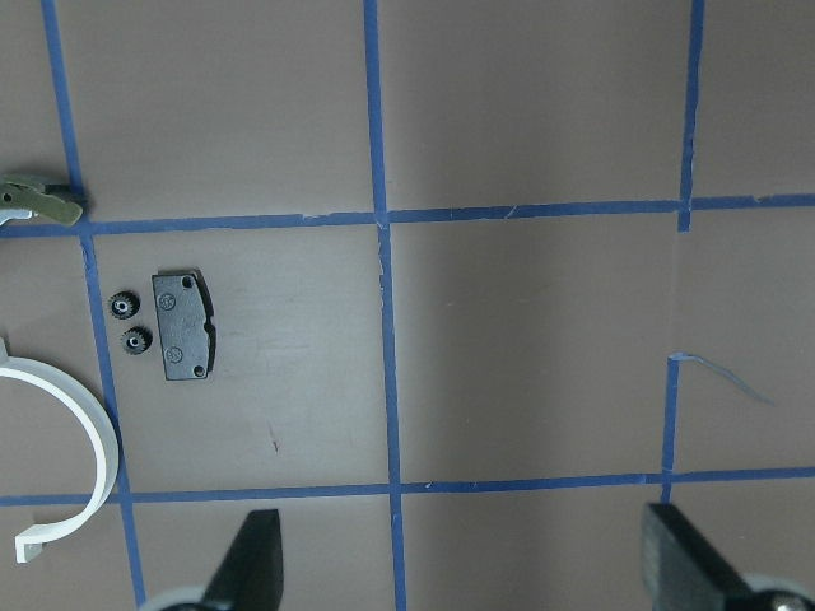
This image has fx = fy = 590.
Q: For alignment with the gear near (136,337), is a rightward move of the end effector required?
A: No.
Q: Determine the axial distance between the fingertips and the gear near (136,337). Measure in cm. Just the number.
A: 32.3
